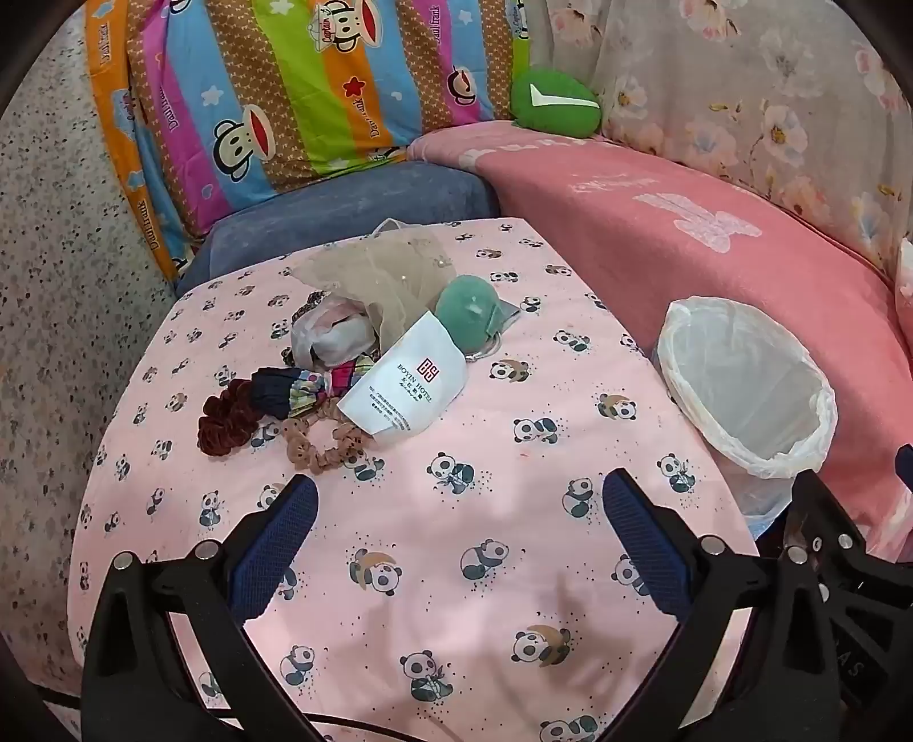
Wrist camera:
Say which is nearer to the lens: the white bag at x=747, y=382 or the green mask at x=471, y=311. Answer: It looks like the green mask is nearer.
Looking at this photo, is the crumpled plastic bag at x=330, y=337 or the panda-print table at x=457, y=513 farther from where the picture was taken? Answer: The more distant is the crumpled plastic bag.
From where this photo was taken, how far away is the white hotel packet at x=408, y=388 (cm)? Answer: Looks like 26.9cm.
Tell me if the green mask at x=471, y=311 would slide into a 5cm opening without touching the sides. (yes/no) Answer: no
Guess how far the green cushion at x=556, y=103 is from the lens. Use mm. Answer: It's 990mm away.
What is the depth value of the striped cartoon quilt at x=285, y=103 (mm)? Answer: Roughly 673mm.
